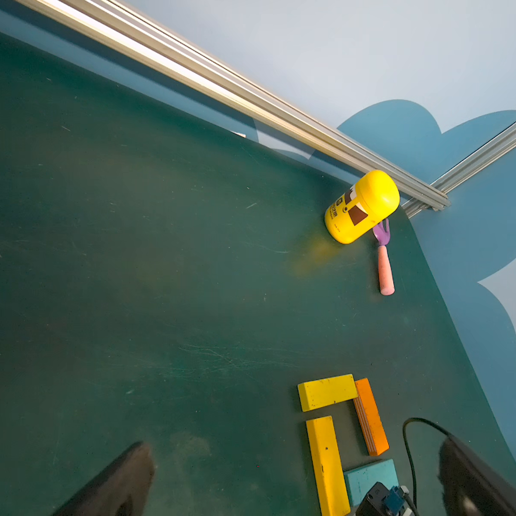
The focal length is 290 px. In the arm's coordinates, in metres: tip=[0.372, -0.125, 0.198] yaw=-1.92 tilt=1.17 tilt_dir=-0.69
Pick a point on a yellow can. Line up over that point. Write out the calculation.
Yellow can: pixel (370, 201)
Spot straight below the gripper: (144, 461)
Error right in the picture ≈ 0.211 m
Error up in the picture ≈ 0.311 m
Picture right, in the arm's axes = (cos(yaw), sin(yaw)) = (cos(-1.92), sin(-1.92)) = (-0.342, -0.940)
Picture up, in the arm's axes = (-sin(yaw), cos(yaw)) = (0.940, -0.342)
Move = error right × picture right + error up × picture up = 0.211 × (-0.342, -0.940) + 0.311 × (0.940, -0.342) = (0.220, -0.305) m
Target = tip + move = (0.372, -0.125) + (0.220, -0.305) = (0.592, -0.430) m
Distance to move = √(0.220² + (-0.305)²) = 0.376 m
Lined up already (within 0.02 m)? 0.376 ≥ 0.02, so no
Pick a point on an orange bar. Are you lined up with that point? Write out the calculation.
Orange bar: pixel (365, 402)
Spot straight below the gripper: (144, 461)
Error right in the picture ≈ 0.248 m
Error up in the picture ≈ 0.065 m
Picture right, in the arm's axes = (cos(yaw), sin(yaw)) = (cos(-1.92), sin(-1.92)) = (-0.342, -0.940)
Picture up, in the arm's axes = (-sin(yaw), cos(yaw)) = (0.940, -0.342)
Move = error right × picture right + error up × picture up = 0.248 × (-0.342, -0.940) + 0.065 × (0.940, -0.342) = (-0.024, -0.255) m
Target = tip + move = (0.372, -0.125) + (-0.024, -0.255) = (0.348, -0.380) m
Distance to move = √((-0.024)² + (-0.255)²) = 0.256 m
Lined up (within 0.02 m)? 0.256 ≥ 0.02, so no
